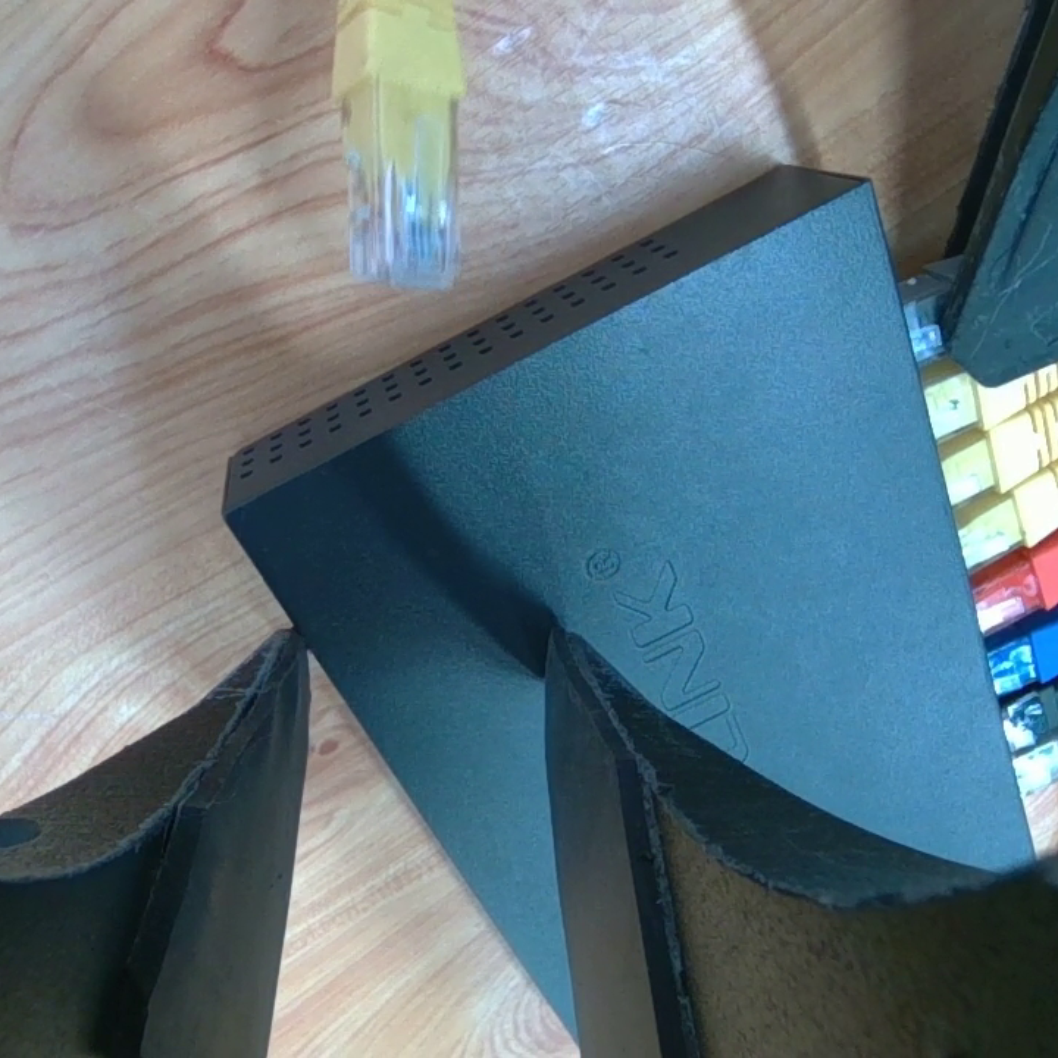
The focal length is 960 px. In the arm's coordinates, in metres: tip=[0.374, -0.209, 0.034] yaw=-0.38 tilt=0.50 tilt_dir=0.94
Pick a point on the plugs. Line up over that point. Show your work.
Plugs: pixel (1026, 473)
Going straight down, the gripper lands at: (428, 659)
Gap right in the image ≈ 0.103 m
Gap up in the image ≈ 0.024 m
Image right, in the arm's axes = (cos(yaw), sin(yaw)) = (cos(-0.38), sin(-0.38)) = (0.929, -0.371)
Image up, in the arm's axes = (-sin(yaw), cos(yaw)) = (0.371, 0.929)
Move = gap right × image right + gap up × image up = 0.103 × (0.929, -0.371) + 0.024 × (0.371, 0.929) = (0.105, -0.016) m
Target = tip + move = (0.374, -0.209) + (0.105, -0.016) = (0.479, -0.225) m
Length of the move = √(0.105² + (-0.016)²) = 0.106 m
Lined up before moving (within 0.02 m)? 0.106 ≥ 0.02, so no
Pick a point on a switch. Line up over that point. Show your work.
Switch: pixel (673, 551)
Going straight down, the gripper lands at: (428, 659)
Gap right in the image ≈ 0.037 m
Gap up in the image ≈ 0.017 m
Image right, in the arm's axes = (cos(yaw), sin(yaw)) = (cos(-0.38), sin(-0.38)) = (0.929, -0.371)
Image up, in the arm's axes = (-sin(yaw), cos(yaw)) = (0.371, 0.929)
Move = gap right × image right + gap up × image up = 0.037 × (0.929, -0.371) + 0.017 × (0.371, 0.929) = (0.041, 0.002) m
Target = tip + move = (0.374, -0.209) + (0.041, 0.002) = (0.415, -0.207) m
Length of the move = √(0.041² + 0.002²) = 0.041 m
Lined up before moving (within 0.02 m)? 0.041 ≥ 0.02, so no
